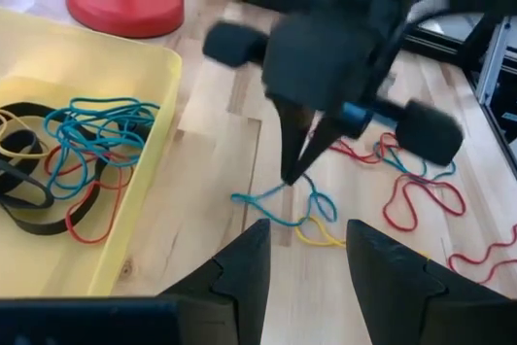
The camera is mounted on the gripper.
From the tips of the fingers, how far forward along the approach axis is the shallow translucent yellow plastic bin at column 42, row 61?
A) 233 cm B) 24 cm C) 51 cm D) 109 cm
B) 24 cm
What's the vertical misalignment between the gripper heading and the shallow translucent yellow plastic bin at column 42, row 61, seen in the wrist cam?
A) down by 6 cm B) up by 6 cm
B) up by 6 cm
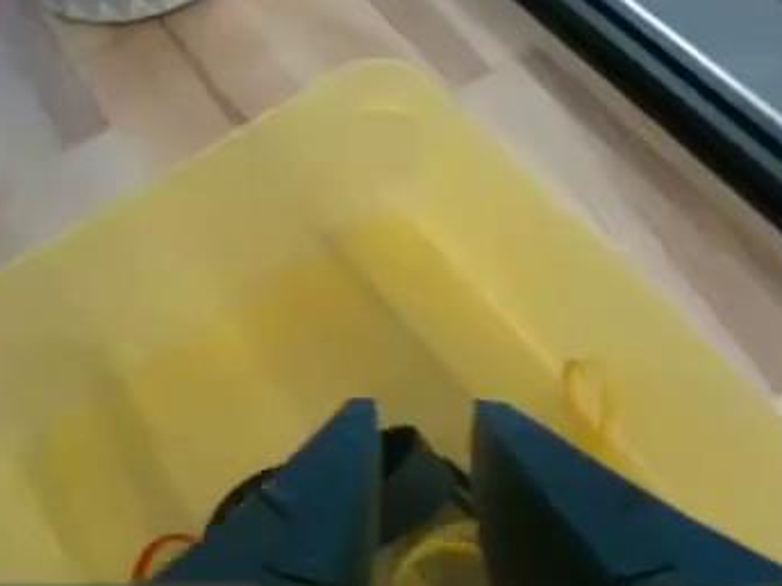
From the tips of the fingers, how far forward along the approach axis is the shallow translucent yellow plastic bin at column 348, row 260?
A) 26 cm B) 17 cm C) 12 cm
B) 17 cm
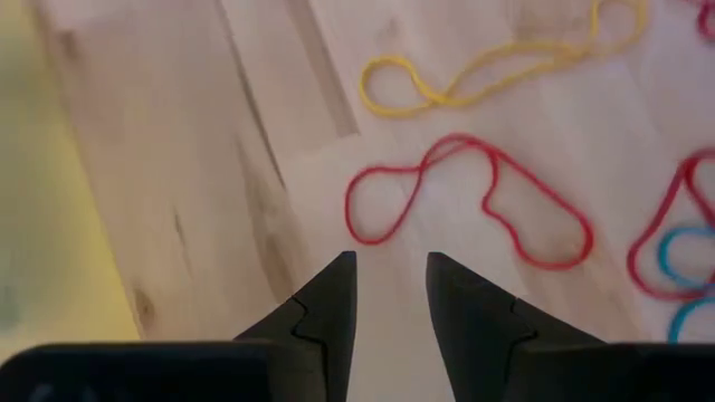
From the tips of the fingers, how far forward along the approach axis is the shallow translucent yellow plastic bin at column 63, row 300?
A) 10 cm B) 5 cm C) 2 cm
B) 5 cm
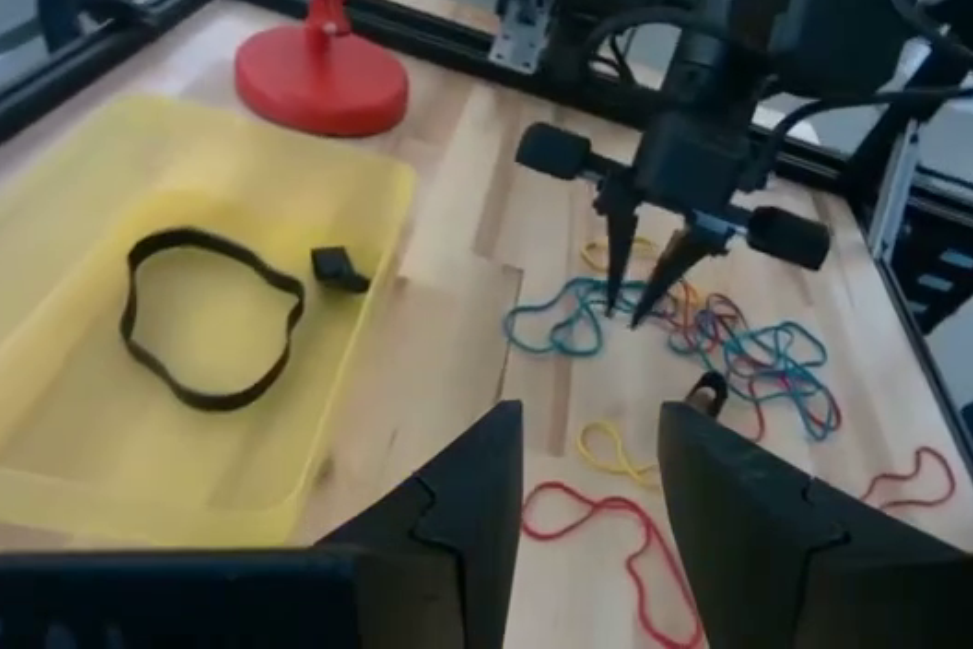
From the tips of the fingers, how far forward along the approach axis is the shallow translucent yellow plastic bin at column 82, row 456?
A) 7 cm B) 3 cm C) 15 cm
C) 15 cm
